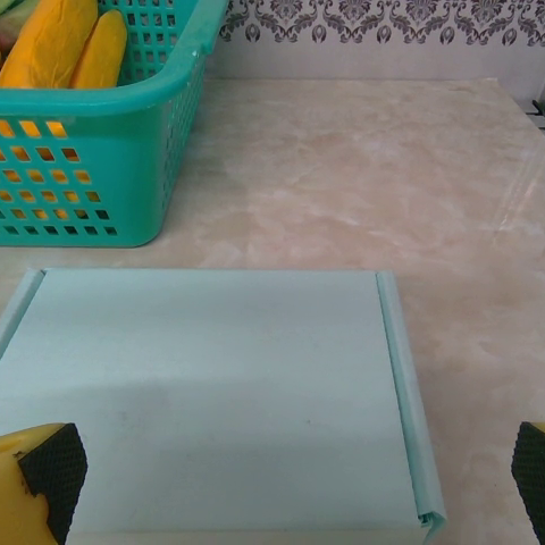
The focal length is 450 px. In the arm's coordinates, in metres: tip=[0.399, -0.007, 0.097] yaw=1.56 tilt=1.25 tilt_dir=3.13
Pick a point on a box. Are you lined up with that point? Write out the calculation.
Box: pixel (244, 403)
Spot straight below the gripper: (298, 515)
Gap right in the image ≈ -0.018 m
Gap up in the image ≈ 0.033 m
Image right, in the arm's axes = (cos(yaw), sin(yaw)) = (cos(1.56), sin(1.56)) = (0.011, 1.000)
Image up, in the arm's axes = (-sin(yaw), cos(yaw)) = (-1.000, 0.011)
Move = gap right · image right + gap up · image up = -0.018 · (0.011, 1.000) + 0.033 · (-1.000, 0.011) = (-0.033, -0.018) m
Target = tip + move = (0.399, -0.007) + (-0.033, -0.018) = (0.366, -0.025) m
Distance to move = √((-0.033)² + (-0.018)²) = 0.038 m
Lined up (within 0.02 m)? 0.038 ≥ 0.02, so no
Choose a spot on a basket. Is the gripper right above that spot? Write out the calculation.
Basket: pixel (44, 167)
Spot straight below the gripper: (298, 515)
Gap right in the image ≈ -0.113 m
Gap up in the image ≈ 0.133 m
Image right, in the arm's axes = (cos(yaw), sin(yaw)) = (cos(1.56), sin(1.56)) = (0.011, 1.000)
Image up, in the arm's axes = (-sin(yaw), cos(yaw)) = (-1.000, 0.011)
Move = gap right · image right + gap up · image up = -0.113 · (0.011, 1.000) + 0.133 · (-1.000, 0.011) = (-0.134, -0.112) m
Target = tip + move = (0.399, -0.007) + (-0.134, -0.112) = (0.265, -0.119) m
Distance to move = √((-0.134)² + (-0.112)²) = 0.175 m
Lined up (within 0.02 m)? 0.175 ≥ 0.02, so no
